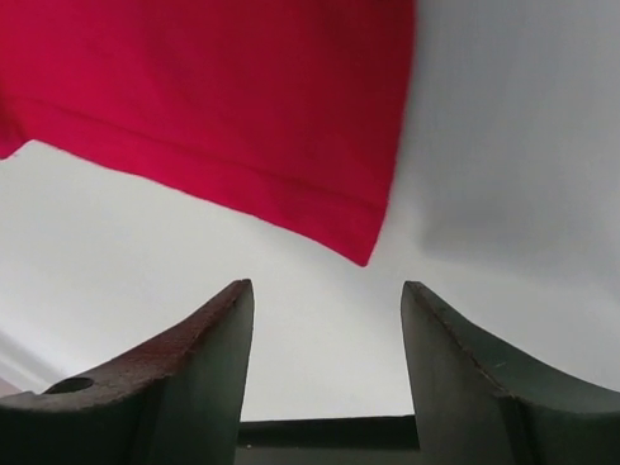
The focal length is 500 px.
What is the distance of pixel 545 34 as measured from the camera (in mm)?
115

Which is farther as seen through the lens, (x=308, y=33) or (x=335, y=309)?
(x=335, y=309)

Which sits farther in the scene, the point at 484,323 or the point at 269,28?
the point at 484,323

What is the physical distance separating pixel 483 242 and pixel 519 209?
0.74 inches

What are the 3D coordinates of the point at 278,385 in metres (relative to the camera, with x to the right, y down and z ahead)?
(-0.022, 0.098, 0.299)

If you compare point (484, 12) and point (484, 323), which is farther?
point (484, 323)

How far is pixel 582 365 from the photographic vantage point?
181 millimetres

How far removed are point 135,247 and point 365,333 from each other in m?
0.134

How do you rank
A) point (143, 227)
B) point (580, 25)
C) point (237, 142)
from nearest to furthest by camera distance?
point (580, 25), point (237, 142), point (143, 227)

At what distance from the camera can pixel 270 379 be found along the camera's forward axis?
29.7cm

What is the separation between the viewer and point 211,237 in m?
0.225

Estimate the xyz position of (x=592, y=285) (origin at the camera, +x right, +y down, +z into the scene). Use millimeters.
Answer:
(97, 18, 155)

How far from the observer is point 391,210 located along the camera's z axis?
6.73 inches

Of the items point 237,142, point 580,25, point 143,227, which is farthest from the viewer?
point 143,227

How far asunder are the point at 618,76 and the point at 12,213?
1.044 ft

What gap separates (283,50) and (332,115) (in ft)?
0.078

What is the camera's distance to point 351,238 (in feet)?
0.583

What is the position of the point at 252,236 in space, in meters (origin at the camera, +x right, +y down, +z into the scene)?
(-0.026, 0.001, 0.211)

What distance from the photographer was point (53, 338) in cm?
40.1

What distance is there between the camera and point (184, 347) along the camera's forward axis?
92mm

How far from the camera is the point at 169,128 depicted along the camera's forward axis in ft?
0.587

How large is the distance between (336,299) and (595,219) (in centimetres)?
11.3

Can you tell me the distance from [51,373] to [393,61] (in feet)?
1.589
